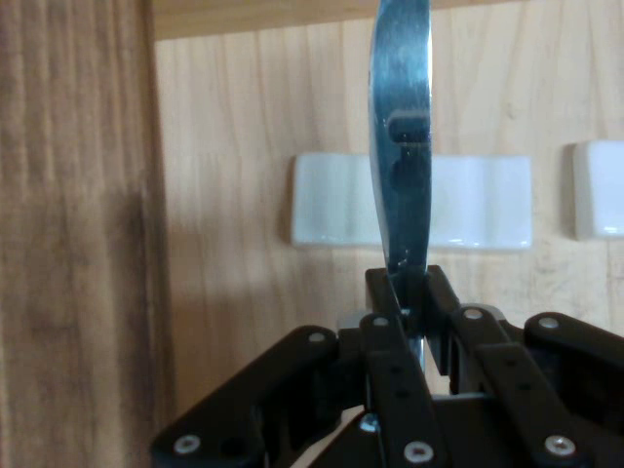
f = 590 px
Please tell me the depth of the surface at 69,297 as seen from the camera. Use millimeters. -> 178
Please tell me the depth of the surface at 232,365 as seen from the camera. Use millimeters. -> 280
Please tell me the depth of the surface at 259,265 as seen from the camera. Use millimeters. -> 282
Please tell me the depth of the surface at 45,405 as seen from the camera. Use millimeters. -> 179
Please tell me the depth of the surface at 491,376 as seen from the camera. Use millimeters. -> 114
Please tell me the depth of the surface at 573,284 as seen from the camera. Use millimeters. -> 269
